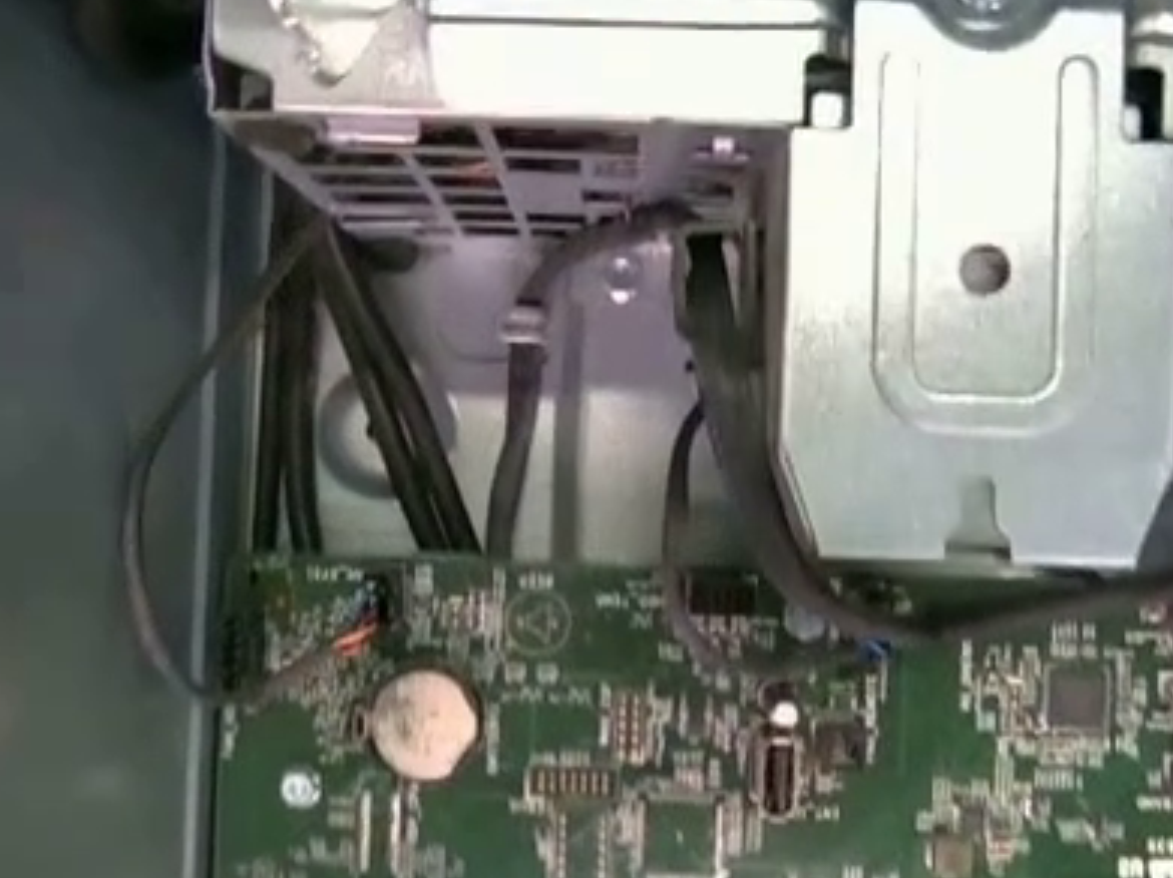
**Please estimate how far the coin battery at x=428, y=726 lies from the metal drive cage at x=966, y=233.
a. 133 mm b. 221 mm c. 368 mm**
a

**Say which is nearer to the lens: the coin battery or the metal drive cage.
a. the metal drive cage b. the coin battery**
a

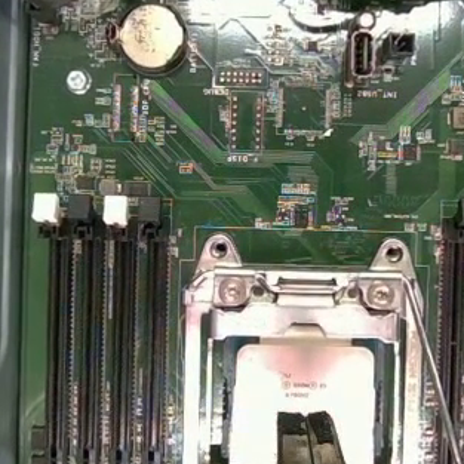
**Please estimate how far the cpu cover at x=297, y=291 lies from the coin battery at x=150, y=37.
a. 20 mm b. 43 mm c. 91 mm**
c

